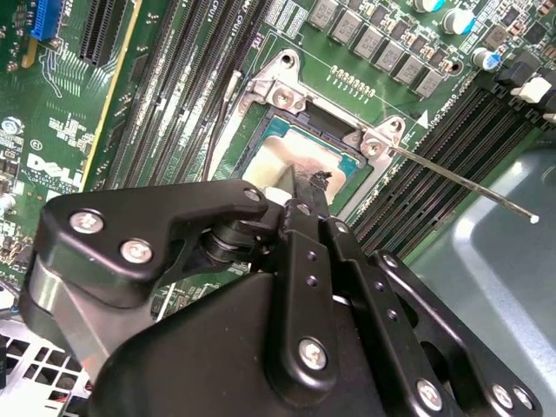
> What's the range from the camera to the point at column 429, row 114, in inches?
6.0 in or so.
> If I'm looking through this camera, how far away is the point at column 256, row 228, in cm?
Looks like 10.7 cm.
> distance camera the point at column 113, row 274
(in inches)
Maybe 2.4 in.
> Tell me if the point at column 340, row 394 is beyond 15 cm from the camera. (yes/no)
No
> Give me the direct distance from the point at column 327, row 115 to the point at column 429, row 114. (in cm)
It's about 4.6 cm.
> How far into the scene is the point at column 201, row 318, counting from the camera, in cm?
It's about 6.5 cm away.
